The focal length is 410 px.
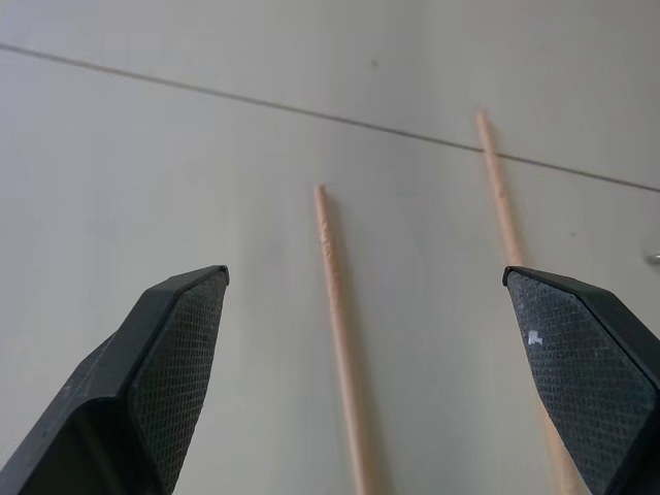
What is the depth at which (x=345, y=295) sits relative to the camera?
0.169m

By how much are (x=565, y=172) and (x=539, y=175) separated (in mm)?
15

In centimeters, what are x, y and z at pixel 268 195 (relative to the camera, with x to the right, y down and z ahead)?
(-2.6, -2.3, 17.4)

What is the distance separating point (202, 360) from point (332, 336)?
8.4 centimetres

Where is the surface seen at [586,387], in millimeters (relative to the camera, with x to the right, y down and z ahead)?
(45, 24, 71)

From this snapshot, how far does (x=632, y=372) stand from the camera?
0.060 meters

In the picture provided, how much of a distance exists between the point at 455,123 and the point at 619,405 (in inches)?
6.38

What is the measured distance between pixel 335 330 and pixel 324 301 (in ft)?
0.041

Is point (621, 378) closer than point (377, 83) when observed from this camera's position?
Yes

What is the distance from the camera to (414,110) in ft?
0.645

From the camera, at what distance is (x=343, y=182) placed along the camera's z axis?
0.181 metres

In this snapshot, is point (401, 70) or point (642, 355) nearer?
point (642, 355)

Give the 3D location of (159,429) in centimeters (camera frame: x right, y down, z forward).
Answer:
(-2.7, 2.9, 6.5)

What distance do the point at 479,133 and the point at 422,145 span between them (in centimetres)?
3.1

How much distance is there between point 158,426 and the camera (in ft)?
0.211

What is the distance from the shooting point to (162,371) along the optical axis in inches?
2.59

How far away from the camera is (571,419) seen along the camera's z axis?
76 millimetres

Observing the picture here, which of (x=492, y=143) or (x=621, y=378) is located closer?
(x=621, y=378)

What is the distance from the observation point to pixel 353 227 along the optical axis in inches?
6.95

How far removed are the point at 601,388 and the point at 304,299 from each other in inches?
4.40

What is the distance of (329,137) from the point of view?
185mm
